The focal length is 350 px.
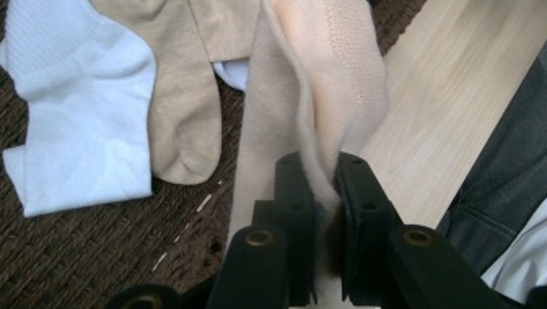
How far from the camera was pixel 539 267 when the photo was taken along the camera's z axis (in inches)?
14.42

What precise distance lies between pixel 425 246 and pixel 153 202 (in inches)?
9.02

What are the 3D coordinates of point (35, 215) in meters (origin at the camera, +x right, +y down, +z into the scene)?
(-0.158, 0.040, 0.237)

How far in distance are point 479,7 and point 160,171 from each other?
0.337 meters

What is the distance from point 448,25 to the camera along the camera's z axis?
1.092ft

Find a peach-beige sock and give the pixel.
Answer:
(329, 78)

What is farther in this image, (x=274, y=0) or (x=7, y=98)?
(x=7, y=98)

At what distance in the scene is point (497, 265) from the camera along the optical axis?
394 mm

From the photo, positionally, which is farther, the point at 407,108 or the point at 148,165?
the point at 407,108

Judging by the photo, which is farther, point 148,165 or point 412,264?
point 148,165

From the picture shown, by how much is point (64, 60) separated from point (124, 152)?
0.071 metres

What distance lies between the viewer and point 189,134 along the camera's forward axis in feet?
0.867

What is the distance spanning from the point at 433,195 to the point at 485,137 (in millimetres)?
82

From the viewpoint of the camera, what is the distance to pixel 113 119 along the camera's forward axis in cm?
24.4

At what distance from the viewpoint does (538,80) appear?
0.417m

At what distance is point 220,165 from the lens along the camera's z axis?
0.274 m

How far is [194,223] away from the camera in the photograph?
26.9 cm

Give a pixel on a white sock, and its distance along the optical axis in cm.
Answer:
(78, 103), 24.5 cm

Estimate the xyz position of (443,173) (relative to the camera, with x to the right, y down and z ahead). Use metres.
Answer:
(0.159, 0.017, 0.325)
